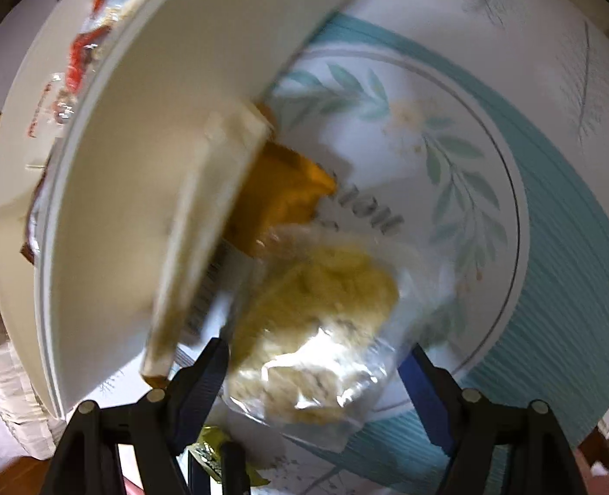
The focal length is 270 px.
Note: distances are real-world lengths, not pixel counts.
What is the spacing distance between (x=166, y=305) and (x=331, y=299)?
75 millimetres

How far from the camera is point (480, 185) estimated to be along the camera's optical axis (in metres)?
0.100

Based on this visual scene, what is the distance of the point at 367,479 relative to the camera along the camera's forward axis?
127mm

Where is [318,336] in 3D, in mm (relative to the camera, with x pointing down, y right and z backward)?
(34, 5, -98)

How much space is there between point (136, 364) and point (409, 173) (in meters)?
0.225

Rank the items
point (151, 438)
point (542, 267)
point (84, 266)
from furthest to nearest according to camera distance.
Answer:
point (542, 267) → point (84, 266) → point (151, 438)

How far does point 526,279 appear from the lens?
0.097 metres

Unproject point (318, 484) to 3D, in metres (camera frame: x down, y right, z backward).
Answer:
(0.172, 0.009, -0.137)

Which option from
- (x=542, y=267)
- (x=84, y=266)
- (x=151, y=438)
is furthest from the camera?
(x=542, y=267)

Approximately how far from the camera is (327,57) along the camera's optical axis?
0.365 ft

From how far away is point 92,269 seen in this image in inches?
2.88

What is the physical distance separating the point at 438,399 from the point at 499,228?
0.082 metres

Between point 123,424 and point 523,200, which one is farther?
point 523,200

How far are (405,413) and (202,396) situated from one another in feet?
0.349

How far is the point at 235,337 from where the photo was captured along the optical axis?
109 mm

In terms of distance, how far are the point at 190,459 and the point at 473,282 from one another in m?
0.225

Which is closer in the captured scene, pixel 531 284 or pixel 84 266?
pixel 84 266

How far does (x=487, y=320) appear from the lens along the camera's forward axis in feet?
0.341

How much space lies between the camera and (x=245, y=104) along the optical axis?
104mm

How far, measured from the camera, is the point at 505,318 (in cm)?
10.1

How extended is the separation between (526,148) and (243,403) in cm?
18.8

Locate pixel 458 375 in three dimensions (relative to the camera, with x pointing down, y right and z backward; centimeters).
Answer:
(6.5, 7.9, -10.9)

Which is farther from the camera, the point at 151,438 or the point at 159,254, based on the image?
the point at 159,254
